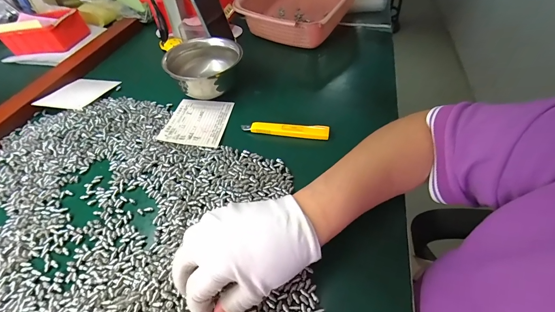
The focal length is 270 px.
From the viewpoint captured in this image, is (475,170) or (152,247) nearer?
(475,170)

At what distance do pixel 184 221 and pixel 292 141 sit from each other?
0.186 meters

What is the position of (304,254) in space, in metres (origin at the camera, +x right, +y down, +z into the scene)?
(0.022, 0.081, 0.227)

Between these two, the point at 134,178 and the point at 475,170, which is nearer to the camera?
the point at 475,170

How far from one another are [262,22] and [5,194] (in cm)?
48.4

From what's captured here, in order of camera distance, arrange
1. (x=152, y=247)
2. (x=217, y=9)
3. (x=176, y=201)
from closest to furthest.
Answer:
(x=152, y=247)
(x=176, y=201)
(x=217, y=9)

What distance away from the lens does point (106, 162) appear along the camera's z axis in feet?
1.242

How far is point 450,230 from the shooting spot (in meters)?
0.446

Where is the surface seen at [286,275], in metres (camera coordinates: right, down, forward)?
(0.007, 0.099, 0.227)

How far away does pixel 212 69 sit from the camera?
476 millimetres

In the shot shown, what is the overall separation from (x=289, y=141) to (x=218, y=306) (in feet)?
0.783

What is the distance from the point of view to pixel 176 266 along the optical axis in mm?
228

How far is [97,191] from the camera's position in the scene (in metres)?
0.346

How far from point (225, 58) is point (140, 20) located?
33.6cm

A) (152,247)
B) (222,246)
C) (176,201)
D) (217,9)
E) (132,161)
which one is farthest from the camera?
(217,9)

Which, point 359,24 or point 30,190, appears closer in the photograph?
point 30,190

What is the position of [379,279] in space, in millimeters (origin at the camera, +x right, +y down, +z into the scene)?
(107, 130, 291)

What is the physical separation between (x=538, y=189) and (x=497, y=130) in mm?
58

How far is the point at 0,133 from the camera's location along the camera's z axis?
1.334 feet

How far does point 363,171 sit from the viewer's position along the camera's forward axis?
0.284 meters

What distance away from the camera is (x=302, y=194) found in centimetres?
25.2

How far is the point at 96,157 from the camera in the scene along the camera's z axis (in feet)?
1.262

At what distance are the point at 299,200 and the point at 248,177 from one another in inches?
4.59
